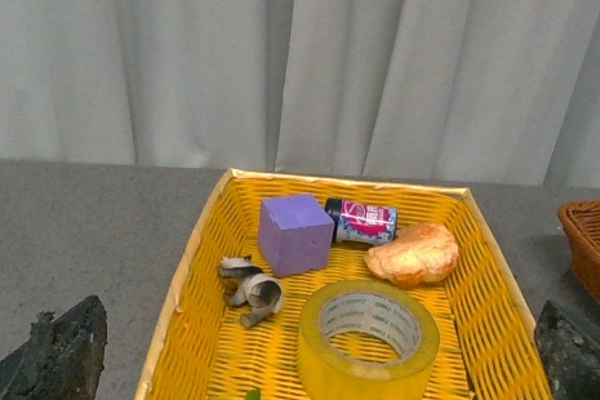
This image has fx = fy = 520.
[request] Please state the horizontal and vertical adjustment that aligns the gripper's axis with the tape seen at x=365, y=391. I need it in centimetres. Just the number. Count right and up as positive.
[reply] (6, -22)
[request] How far in front of the tool tip does the tape seen at x=365, y=391 sit along the tool axis, ignoring sideways offset? I need it in centimetres. Just the number.
[reply] 18
[request] Give the distance from the end effector fingertips to the bread roll seen at x=422, y=256. I need it in centimetres. Just the number.
[reply] 42
